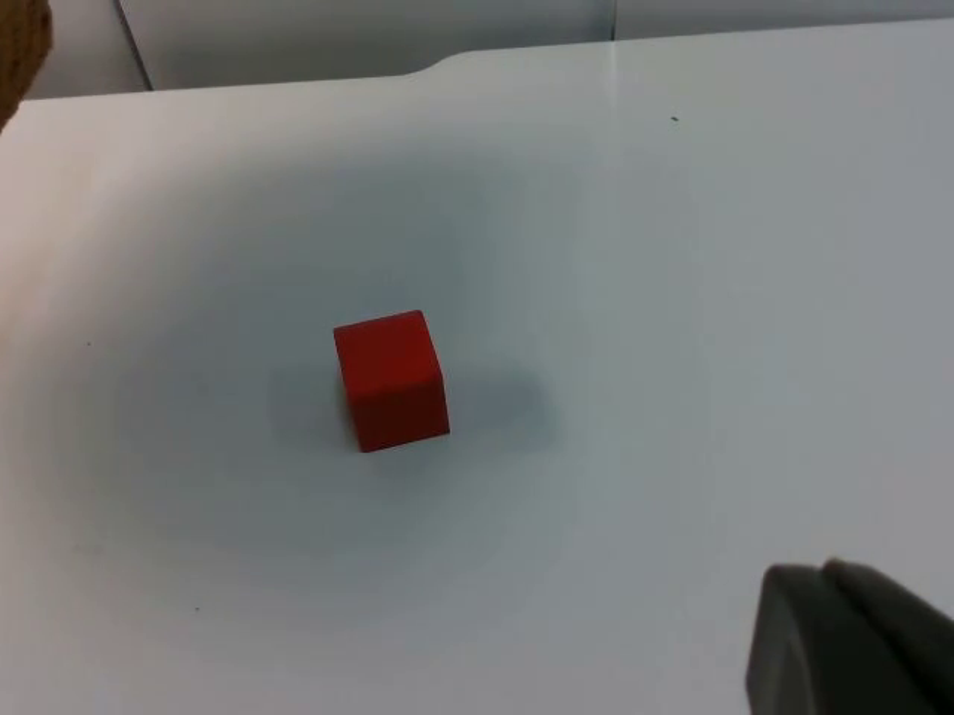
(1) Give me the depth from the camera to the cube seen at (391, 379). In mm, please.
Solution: ~458 millimetres
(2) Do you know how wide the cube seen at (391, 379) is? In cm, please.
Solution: ~5 centimetres
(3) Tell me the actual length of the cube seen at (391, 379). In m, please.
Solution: ~0.07 metres
